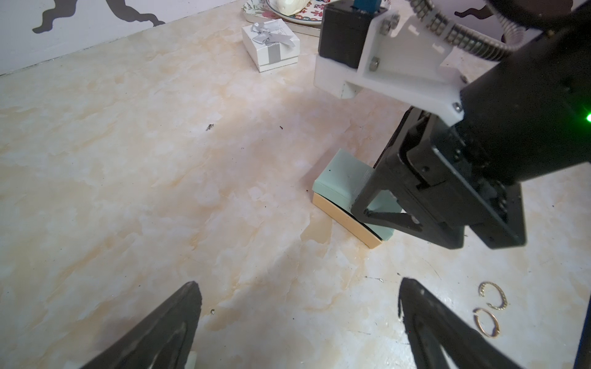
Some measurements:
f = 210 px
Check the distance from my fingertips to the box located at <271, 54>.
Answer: 33.6 centimetres
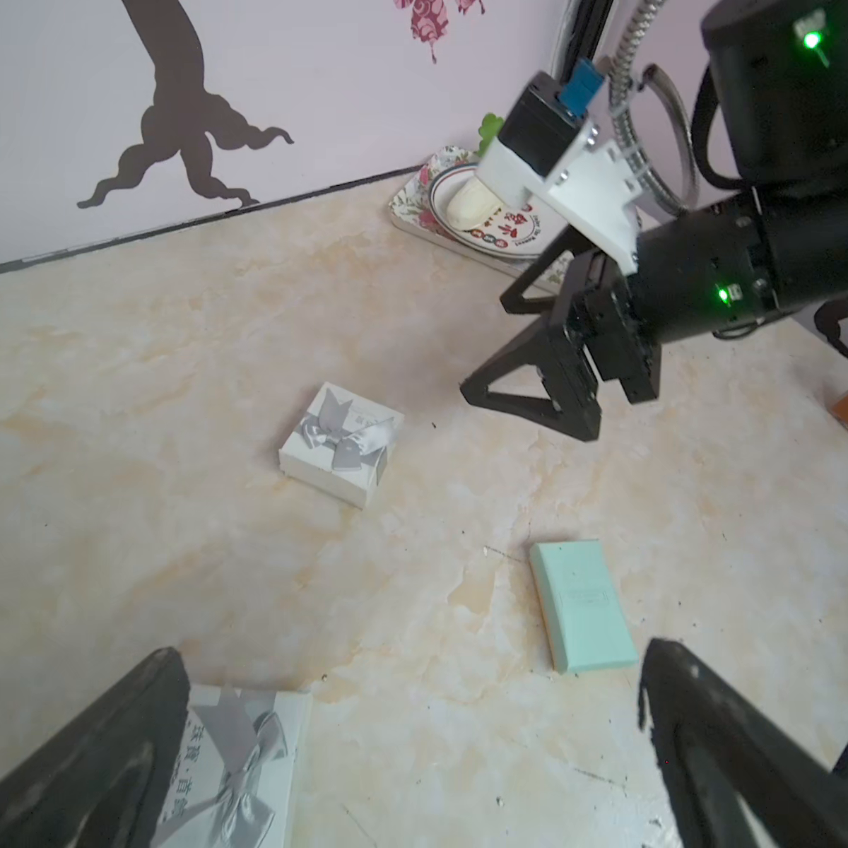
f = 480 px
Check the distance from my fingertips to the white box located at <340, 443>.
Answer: 28.3 centimetres
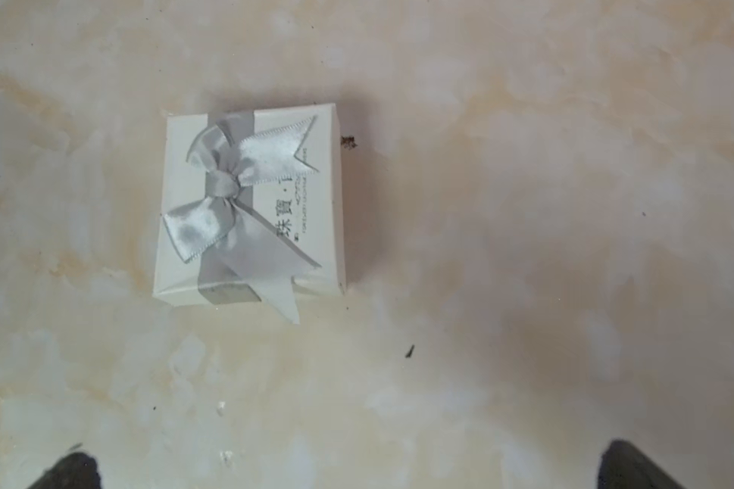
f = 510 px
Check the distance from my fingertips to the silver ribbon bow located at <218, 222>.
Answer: 13.3 centimetres
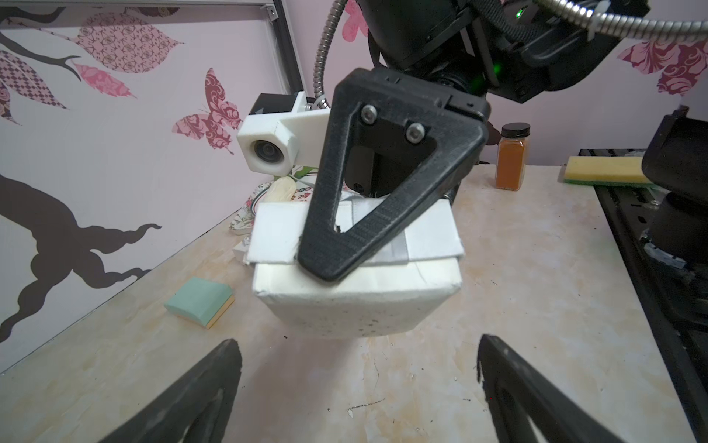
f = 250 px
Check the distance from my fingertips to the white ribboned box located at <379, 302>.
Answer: 2.7 centimetres
